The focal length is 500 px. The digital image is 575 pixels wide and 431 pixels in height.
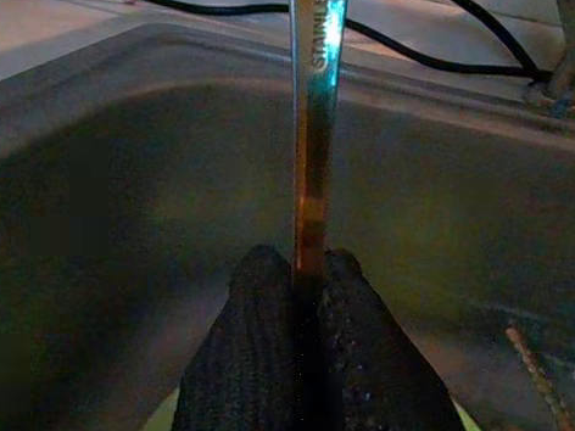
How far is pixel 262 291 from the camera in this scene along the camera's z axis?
7.7 centimetres

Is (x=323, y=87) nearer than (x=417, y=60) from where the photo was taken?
Yes

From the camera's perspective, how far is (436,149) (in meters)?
0.280

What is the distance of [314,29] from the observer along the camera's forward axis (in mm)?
78

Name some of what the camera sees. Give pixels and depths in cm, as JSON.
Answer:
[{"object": "metal utensil handle", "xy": [316, 90], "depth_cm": 8.0}]

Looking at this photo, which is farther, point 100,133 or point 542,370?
point 542,370

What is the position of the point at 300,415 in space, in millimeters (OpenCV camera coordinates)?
(1, 25, 61)

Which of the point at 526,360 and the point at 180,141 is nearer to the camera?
the point at 180,141

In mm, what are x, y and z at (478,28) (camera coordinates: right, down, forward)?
(123, -122, 326)

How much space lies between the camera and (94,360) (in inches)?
9.10

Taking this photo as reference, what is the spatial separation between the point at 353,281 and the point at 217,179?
0.653 feet

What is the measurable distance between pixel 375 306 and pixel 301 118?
3.2 centimetres

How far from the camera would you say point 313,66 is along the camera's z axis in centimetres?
7.9

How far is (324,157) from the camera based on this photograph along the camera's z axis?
0.262 ft

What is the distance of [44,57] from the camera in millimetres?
247

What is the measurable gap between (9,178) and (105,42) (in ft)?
0.440

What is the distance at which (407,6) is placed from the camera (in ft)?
1.087

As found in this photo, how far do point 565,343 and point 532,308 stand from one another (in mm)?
34
